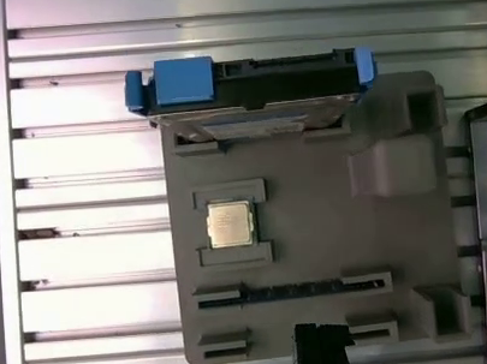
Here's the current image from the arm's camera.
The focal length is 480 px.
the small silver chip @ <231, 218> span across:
3.4 cm
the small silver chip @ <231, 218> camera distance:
35.4 cm
